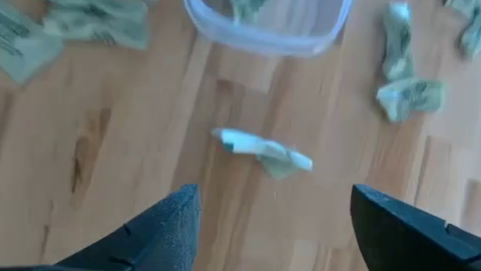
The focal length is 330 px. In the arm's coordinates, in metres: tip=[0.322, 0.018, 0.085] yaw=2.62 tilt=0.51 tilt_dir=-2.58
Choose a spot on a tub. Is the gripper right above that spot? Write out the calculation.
Tub: pixel (268, 9)
Going straight down, the gripper lands at: (224, 183)
Offset right in the picture ~ 0.027 m
Offset up in the picture ~ 0.114 m
Picture right, in the arm's axes = (cos(yaw), sin(yaw)) = (cos(2.62), sin(2.62)) = (-0.867, 0.498)
Picture up, in the arm's axes = (-sin(yaw), cos(yaw)) = (-0.498, -0.867)
Move = offset right * picture right + offset up * picture up = 0.027 * (-0.867, 0.498) + 0.114 * (-0.498, -0.867) = (-0.080, -0.085) m
Goal = tip + move = (0.322, 0.018) + (-0.080, -0.085) = (0.242, -0.067) m
Length of the move = sqrt((-0.080)**2 + (-0.085)**2) = 0.117 m
Lined up (within 0.02 m)? 0.117 >= 0.02, so no
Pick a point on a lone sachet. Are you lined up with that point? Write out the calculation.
Lone sachet: pixel (264, 152)
Going straight down, the gripper lands at: (224, 183)
Offset right in the picture ~ 0.020 m
Offset up in the picture ~ 0.019 m
Picture right, in the arm's axes = (cos(yaw), sin(yaw)) = (cos(2.62), sin(2.62)) = (-0.867, 0.498)
Picture up, in the arm's axes = (-sin(yaw), cos(yaw)) = (-0.498, -0.867)
Move = offset right * picture right + offset up * picture up = 0.020 * (-0.867, 0.498) + 0.019 * (-0.498, -0.867) = (-0.027, -0.007) m
Goal = tip + move = (0.322, 0.018) + (-0.027, -0.007) = (0.295, 0.011) m
Length of the move = sqrt((-0.027)**2 + (-0.007)**2) = 0.028 m
Lined up (within 0.02 m)? 0.028 >= 0.02, so no
